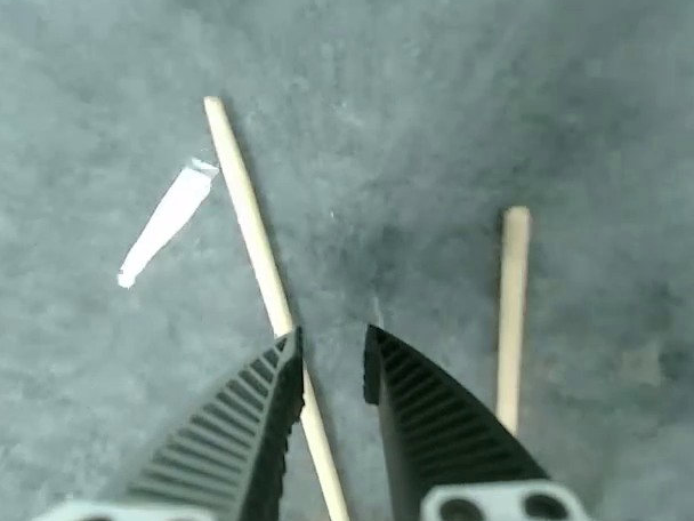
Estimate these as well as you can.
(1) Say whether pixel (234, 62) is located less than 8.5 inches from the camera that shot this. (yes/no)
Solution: Yes.
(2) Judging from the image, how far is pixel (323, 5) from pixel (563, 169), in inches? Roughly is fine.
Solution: 3 inches.
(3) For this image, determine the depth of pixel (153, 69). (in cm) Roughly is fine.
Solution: 12 centimetres.
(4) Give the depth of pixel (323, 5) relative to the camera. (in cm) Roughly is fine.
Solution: 12 centimetres.
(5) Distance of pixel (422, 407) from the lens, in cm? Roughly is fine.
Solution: 10 centimetres.
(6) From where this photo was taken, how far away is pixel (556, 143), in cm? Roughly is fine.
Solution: 13 centimetres.
